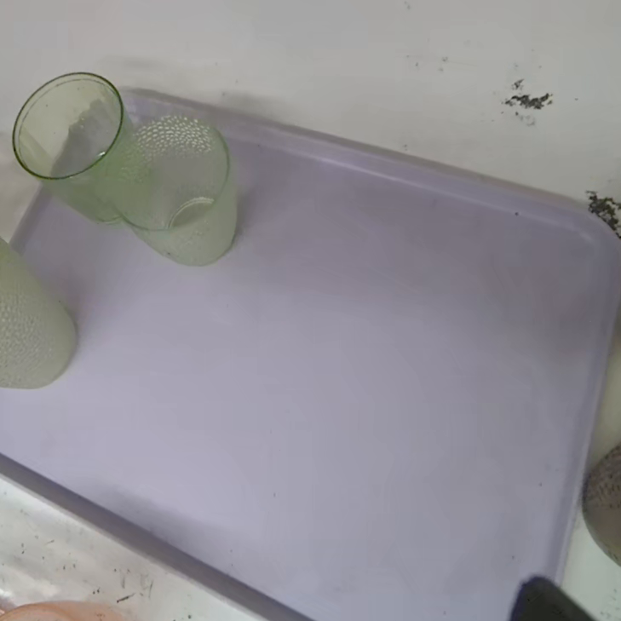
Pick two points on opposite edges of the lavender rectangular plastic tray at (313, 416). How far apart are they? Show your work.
True size ≈ 27.6 cm
Edges: (208, 585), (421, 162)
Size in pixels = √((421 - 208)² + (585 - 162)²) = 474 px
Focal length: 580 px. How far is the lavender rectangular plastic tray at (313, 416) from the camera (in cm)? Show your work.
Distance = focal length × true size / size in pixels = 580 × 27.6 / 474 = 33.8 cm
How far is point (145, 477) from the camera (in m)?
0.350
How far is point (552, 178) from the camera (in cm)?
36.7
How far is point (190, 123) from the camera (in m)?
0.345
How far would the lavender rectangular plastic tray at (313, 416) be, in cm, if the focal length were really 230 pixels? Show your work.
Distance = focal length × true size / size in pixels = 230 × 27.6 / 474 = 13.4 cm
